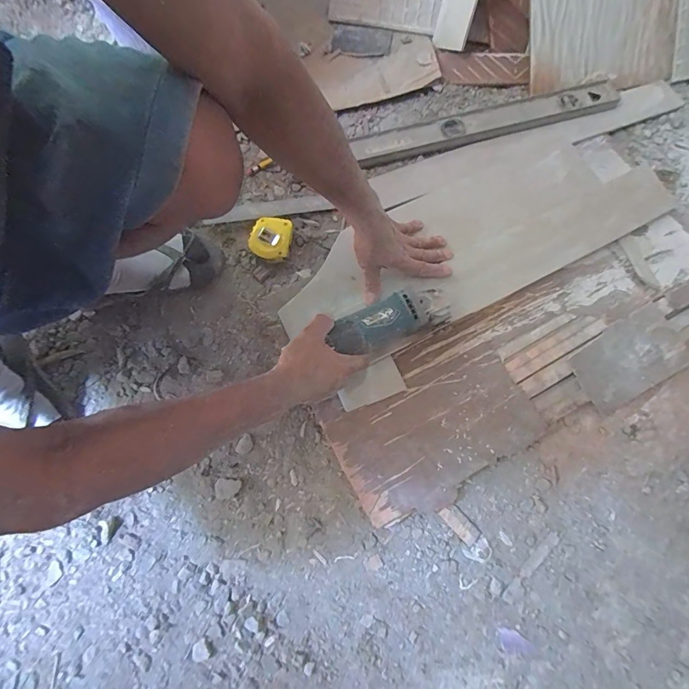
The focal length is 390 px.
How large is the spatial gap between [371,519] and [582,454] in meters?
0.338

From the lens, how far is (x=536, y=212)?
0.660 m

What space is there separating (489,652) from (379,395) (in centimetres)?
37.3

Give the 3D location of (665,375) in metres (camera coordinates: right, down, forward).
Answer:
(0.504, 0.049, 0.605)

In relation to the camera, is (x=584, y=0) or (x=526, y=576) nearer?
(x=526, y=576)

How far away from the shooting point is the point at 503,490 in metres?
0.573

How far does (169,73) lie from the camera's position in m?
0.290

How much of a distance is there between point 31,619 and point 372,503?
501 mm

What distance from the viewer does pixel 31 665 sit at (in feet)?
1.720

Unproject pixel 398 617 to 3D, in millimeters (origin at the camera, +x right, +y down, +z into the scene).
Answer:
(75, 375, 531)

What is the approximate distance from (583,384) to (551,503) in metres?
0.186

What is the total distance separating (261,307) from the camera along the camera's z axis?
630 mm

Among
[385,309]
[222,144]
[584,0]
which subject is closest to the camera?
[222,144]

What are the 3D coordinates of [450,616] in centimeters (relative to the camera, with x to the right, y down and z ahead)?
(14.6, 37.3, 53.0)

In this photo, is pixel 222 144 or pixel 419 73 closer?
pixel 222 144

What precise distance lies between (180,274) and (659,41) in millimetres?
1005

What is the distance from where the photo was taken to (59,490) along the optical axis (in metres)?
0.270

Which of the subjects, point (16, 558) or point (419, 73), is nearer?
point (16, 558)

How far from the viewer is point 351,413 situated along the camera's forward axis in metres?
0.584

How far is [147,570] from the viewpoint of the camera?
0.546 metres

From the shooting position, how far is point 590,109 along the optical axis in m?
0.719

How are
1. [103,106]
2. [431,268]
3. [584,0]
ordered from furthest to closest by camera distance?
[584,0] → [431,268] → [103,106]

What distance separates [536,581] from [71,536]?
0.668 meters
